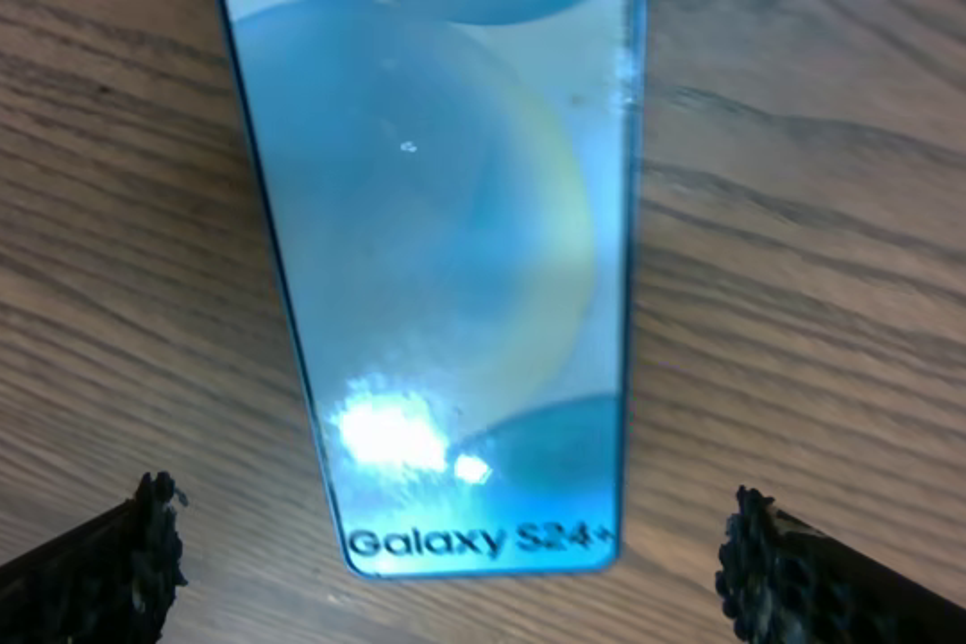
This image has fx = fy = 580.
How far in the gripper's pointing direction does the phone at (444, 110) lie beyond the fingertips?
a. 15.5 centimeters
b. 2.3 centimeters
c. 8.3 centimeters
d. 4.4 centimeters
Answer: d.
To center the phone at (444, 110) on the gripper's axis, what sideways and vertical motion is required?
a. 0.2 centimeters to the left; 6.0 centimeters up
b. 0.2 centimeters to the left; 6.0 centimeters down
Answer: a.
